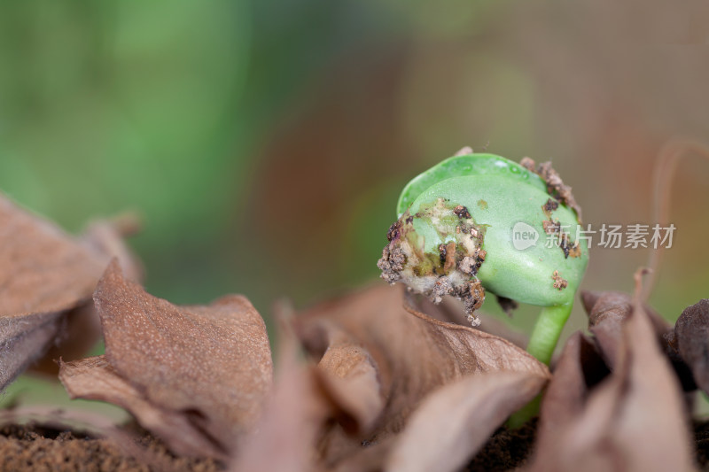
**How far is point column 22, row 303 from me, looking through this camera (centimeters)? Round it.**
11 cm.

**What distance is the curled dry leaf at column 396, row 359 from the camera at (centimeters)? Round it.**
11 cm.

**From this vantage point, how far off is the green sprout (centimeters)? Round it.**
9 cm.

